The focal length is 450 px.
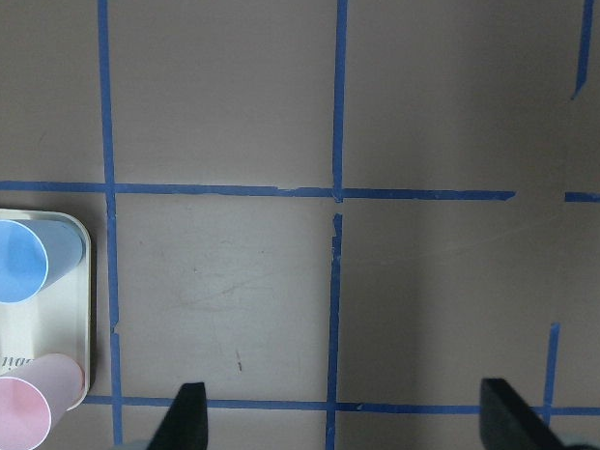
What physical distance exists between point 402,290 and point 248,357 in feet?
0.604

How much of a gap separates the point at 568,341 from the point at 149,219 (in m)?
0.473

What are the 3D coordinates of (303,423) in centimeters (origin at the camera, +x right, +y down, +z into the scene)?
(0.4, 22.4, 50.2)

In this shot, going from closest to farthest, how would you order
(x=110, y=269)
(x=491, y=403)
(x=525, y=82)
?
(x=491, y=403)
(x=525, y=82)
(x=110, y=269)

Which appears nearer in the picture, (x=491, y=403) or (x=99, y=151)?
(x=491, y=403)

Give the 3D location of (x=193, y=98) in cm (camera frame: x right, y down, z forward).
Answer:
(-10.9, -13.0, 46.1)

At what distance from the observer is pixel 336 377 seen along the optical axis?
49.5 cm

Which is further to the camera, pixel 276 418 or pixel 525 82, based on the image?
pixel 276 418

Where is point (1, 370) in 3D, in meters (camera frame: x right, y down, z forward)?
(-0.333, 0.162, 0.500)

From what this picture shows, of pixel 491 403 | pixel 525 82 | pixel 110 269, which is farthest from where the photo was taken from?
pixel 110 269

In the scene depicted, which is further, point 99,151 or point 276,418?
point 276,418

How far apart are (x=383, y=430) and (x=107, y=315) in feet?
1.089

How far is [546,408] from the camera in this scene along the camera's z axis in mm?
494

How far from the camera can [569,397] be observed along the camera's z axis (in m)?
0.492

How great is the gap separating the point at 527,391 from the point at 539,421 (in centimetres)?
44.1

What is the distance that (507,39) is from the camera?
1.464 feet

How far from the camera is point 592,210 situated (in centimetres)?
46.5

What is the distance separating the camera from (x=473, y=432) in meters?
0.499

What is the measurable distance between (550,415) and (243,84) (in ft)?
1.617

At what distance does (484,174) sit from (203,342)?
35.0cm

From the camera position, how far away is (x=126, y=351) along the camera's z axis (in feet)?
1.631

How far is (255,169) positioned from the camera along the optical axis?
46.9cm

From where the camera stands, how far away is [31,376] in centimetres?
42.8
